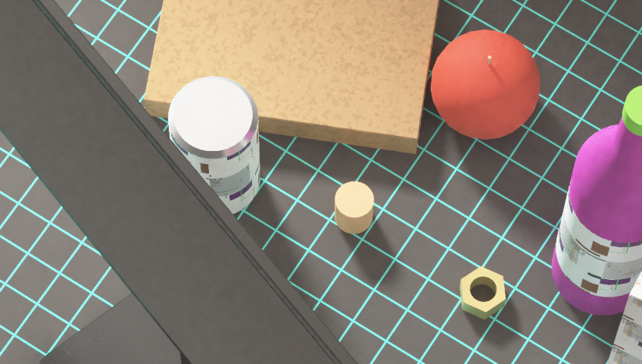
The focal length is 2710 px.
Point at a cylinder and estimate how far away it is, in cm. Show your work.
Location: (353, 207)
Opposite edges: (354, 181), (354, 233)
Size in the image = 233 - 181 = 52 px
Real size ≈ 4.1 cm
Distance = focal length * real size / size in the image = 2710 * 4.1 / 52 = 213.7 cm
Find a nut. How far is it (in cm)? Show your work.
Location: (484, 279)
Opposite edges: (479, 267), (485, 318)
Size in the image = sqrt((485 - 479)^2 + (318 - 267)^2) = 51 px
Real size ≈ 3.9 cm
Distance = focal length * real size / size in the image = 2710 * 3.9 / 51 = 207.2 cm
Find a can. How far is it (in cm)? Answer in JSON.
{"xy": [219, 136], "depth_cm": 198.1}
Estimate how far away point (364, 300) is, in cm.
206.3
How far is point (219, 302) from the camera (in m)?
1.68
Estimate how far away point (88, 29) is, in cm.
214.9
